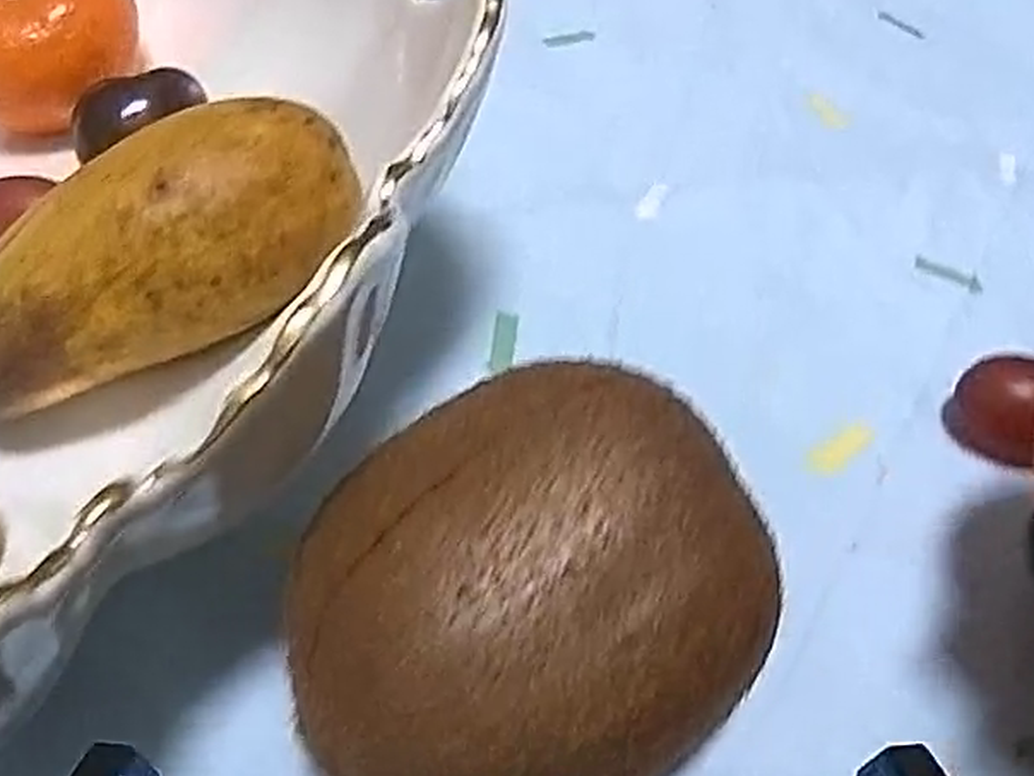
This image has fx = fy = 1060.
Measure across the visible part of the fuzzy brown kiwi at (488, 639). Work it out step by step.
True size: about 6.2 cm
Edges: (308, 760), (737, 474)
Apparent size = sqrt((737 - 308)^2 + (760 - 474)^2) = 516 px
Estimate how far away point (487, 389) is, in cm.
12.8
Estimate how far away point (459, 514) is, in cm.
11.6
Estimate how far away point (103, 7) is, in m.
0.21
